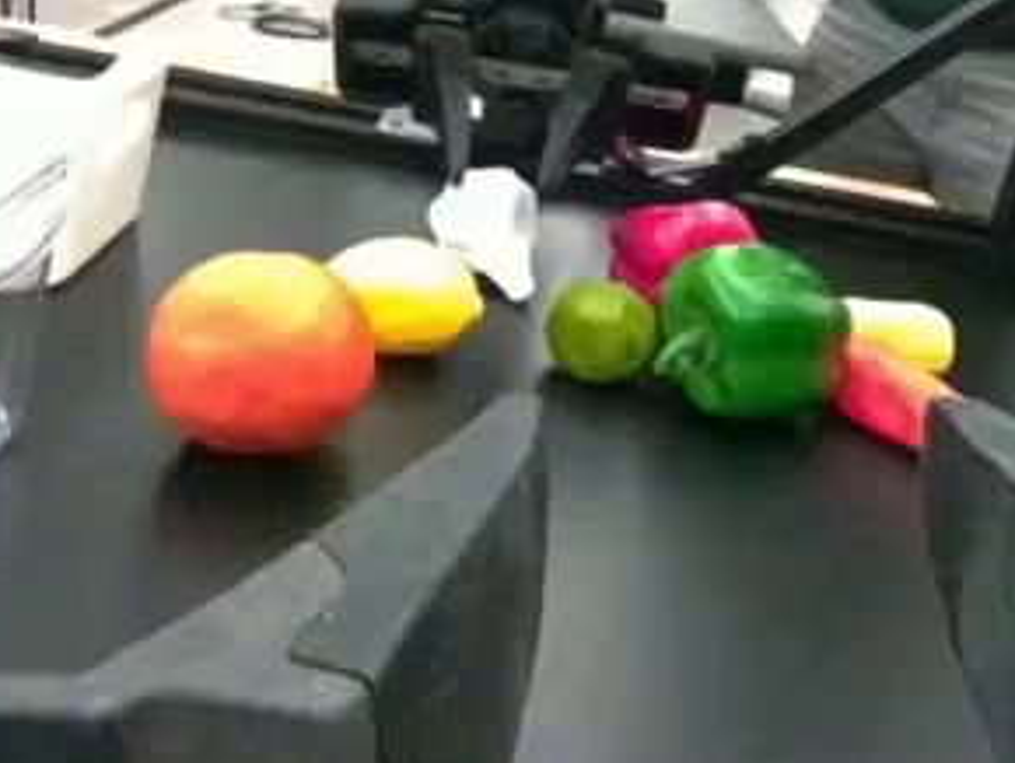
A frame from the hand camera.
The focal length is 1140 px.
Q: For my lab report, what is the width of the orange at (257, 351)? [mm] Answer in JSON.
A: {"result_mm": 73}
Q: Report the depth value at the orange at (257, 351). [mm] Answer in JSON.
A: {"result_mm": 370}
